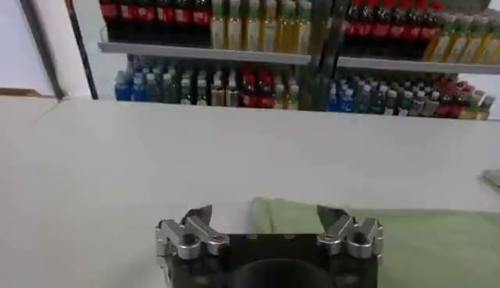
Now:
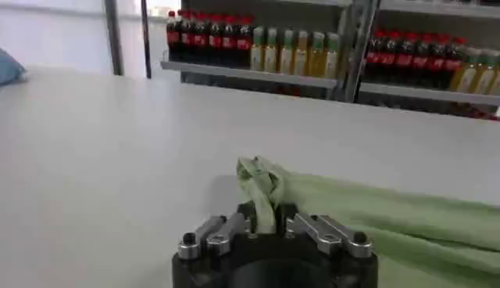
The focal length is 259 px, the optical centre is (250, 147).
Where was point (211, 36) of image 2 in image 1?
[159, 8]
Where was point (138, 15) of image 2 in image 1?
out of view
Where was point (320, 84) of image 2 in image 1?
[293, 60]
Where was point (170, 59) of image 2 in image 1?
[111, 39]
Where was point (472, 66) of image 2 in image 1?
[446, 34]
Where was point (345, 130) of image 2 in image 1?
[369, 176]
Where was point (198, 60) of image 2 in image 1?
[146, 39]
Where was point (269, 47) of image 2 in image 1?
[232, 19]
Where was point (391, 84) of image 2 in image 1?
[367, 57]
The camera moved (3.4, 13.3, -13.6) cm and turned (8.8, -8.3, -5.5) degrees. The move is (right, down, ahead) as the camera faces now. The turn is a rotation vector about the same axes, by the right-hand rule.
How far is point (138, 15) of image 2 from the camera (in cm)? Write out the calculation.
Same point in image 1: out of view, so can't triangulate
Depth ≈ 182.7 cm
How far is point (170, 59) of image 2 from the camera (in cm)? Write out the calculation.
Same point in image 1: (111, 39)
Lens distortion: small
Corrected for the turn = (111, 39) rotated by (-8.8, 8.3, 5.5) degrees = (169, 78)
Disparity in y = 78 - 59 = 19 px
Pixels from centre = 78 - 147 = -69 px
Depth = (focal length · move down - pixels from centre · move ahead) / disparity = (259 · 13.3 - (-69) · (-13.6)) / 19 = (3444.7 - 938.4) / 19 = 2506.3 / 19 = 131.9 cm
